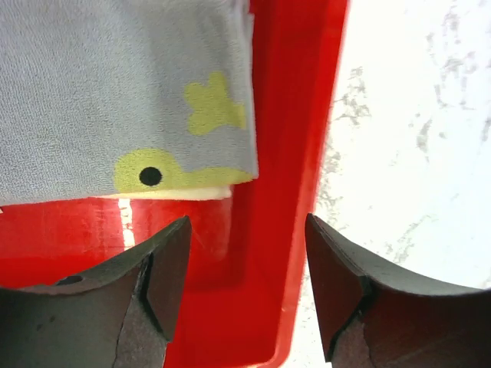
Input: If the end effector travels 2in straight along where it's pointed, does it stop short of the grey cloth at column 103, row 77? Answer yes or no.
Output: Yes.
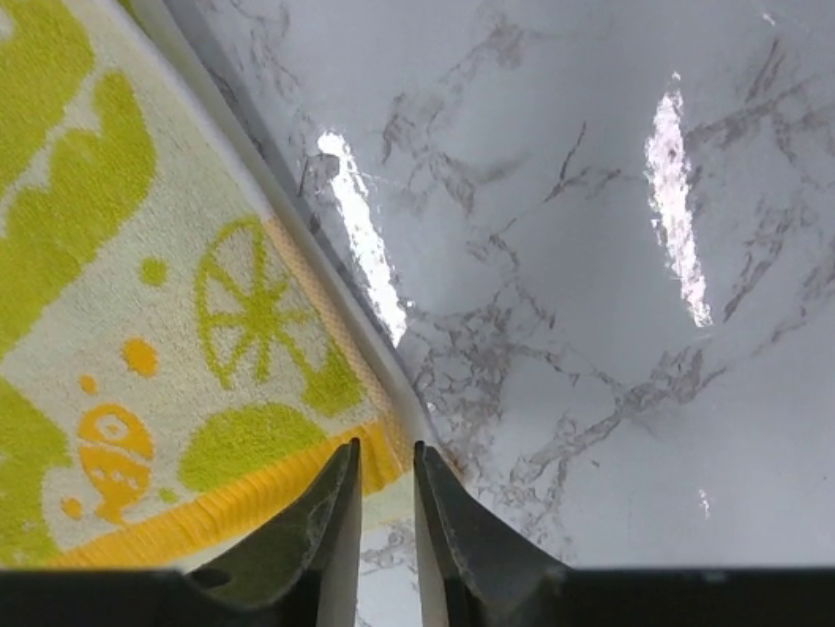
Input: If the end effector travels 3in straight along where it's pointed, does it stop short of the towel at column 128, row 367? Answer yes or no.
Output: No.
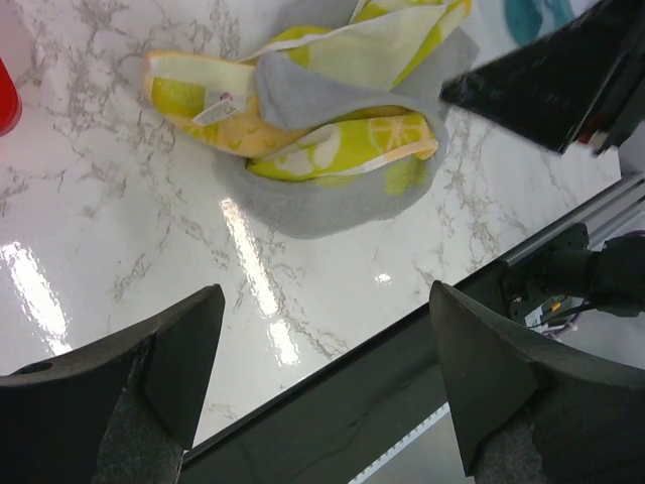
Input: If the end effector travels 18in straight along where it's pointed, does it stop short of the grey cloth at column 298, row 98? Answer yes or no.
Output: No.
